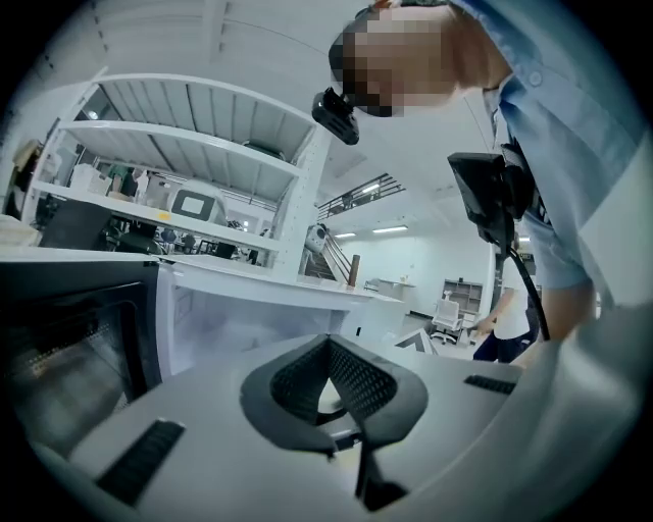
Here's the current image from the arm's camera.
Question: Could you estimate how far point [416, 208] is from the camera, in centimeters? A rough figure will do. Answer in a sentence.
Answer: The z-distance from the camera to point [416, 208] is 326 centimeters.

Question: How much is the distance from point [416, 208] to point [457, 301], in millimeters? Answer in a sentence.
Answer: The distance from point [416, 208] to point [457, 301] is 2282 millimeters.

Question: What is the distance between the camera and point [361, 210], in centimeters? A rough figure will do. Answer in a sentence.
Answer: Relative to the camera, point [361, 210] sits at a depth of 422 centimeters.

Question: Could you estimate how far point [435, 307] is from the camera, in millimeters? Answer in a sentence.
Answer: The camera is separated from point [435, 307] by 3020 millimeters.

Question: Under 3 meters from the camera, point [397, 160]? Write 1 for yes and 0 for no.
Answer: 1

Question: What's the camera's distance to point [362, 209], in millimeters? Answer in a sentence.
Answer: Point [362, 209] has a depth from the camera of 4156 millimeters.

